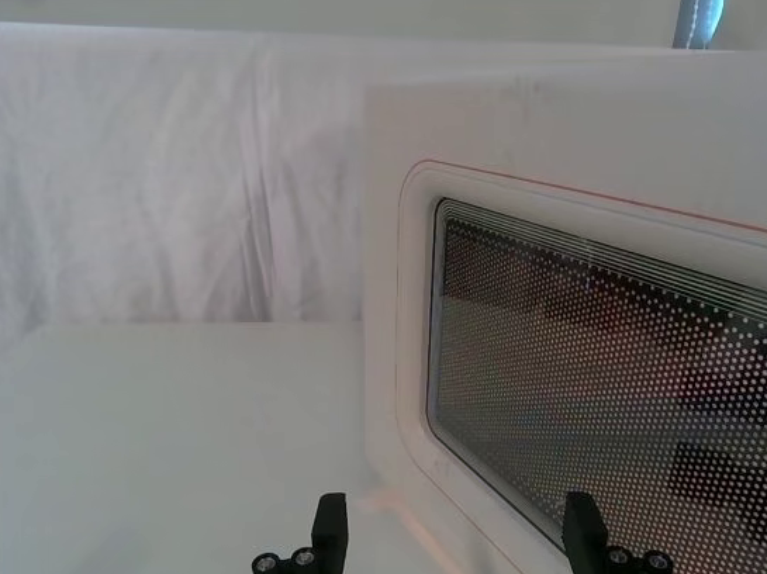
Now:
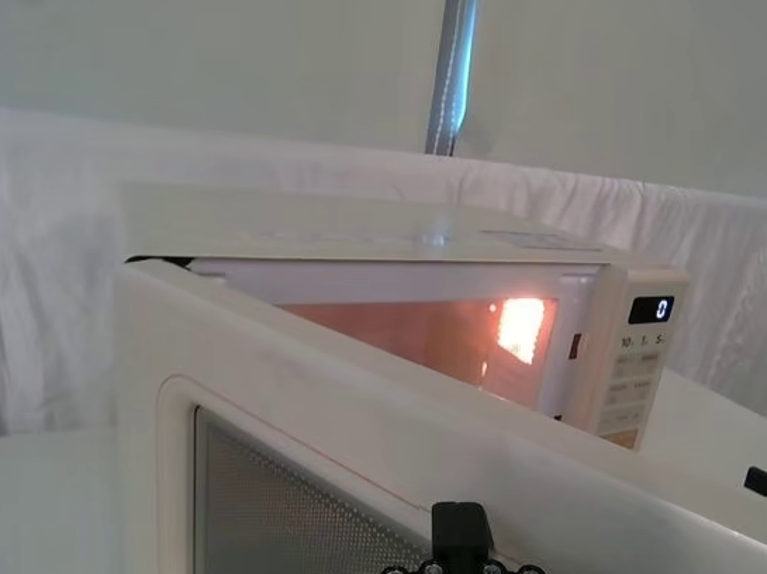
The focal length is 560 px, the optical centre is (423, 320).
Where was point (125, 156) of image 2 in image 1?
[371, 66]
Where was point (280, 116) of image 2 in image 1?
[512, 38]
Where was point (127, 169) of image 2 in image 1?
[372, 79]
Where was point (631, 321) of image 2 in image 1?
out of view
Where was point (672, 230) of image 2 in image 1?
out of view
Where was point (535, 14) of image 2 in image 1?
out of view
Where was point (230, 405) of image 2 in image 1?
[473, 171]
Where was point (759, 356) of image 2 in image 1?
out of view
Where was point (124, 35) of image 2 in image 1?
out of view
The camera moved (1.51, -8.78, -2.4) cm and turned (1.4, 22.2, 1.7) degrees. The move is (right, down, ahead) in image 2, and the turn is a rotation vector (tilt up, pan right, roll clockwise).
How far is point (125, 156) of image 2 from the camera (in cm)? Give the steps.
Same point in image 1: (371, 66)
Lens distortion: small
Corrected for the turn = (371, 66) rotated by (-1.4, -22.2, -1.7) degrees = (125, 57)
Shift in y = 57 - 156 = -99 px
Pixels from centre = 57 - 320 = -263 px
Depth = (focal length × move down - pixels from centre × move ahead) / shift = (560 × (-8.78) - (-263) × (-2.4)) / (-99) = (-4916.8 - 631.2) / (-99) = -5548 / (-99) = 56.0 cm
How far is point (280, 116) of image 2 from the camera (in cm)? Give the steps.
Same point in image 1: (512, 38)
Lens distortion: small
Corrected for the turn = (512, 38) rotated by (-1.4, -22.2, -1.7) degrees = (284, 51)
Shift in y = 51 - 116 = -65 px
Pixels from centre = 51 - 320 = -269 px
Depth = (focal length × move down - pixels from centre × move ahead) / shift = (560 × (-8.78) - (-269) × (-2.4)) / (-65) = (-4916.8 - 645.6) / (-65) = -5562.4 / (-65) = 85.6 cm
